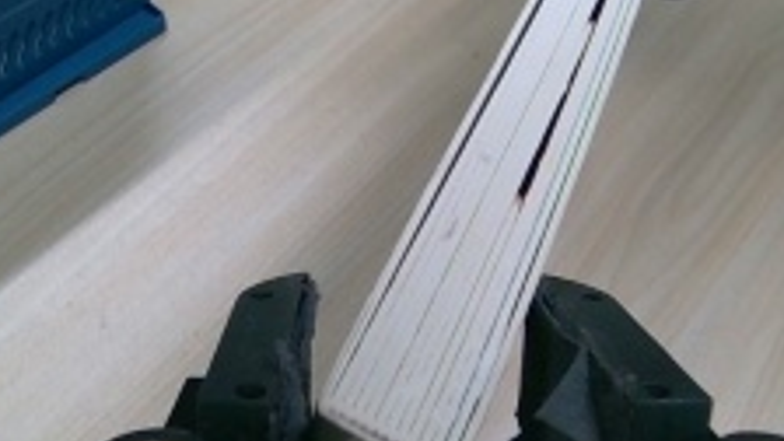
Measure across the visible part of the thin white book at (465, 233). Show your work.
Physical size ≈ 1.7 cm
Endpoints: (414, 213), (541, 265)
Size in the image = √((541 - 414)² + (265 - 213)²) = 137 px
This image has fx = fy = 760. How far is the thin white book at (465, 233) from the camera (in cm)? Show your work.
Distance from the camera = focal length × physical size / size in the image = 760 × 1.7 / 137 = 9.4 cm
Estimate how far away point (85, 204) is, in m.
0.229
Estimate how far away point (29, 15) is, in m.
0.223
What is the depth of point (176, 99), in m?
0.252
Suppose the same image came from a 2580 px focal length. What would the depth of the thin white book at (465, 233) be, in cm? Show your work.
Distance from the camera = focal length × physical size / size in the image = 2580 × 1.7 / 137 = 32.0 cm
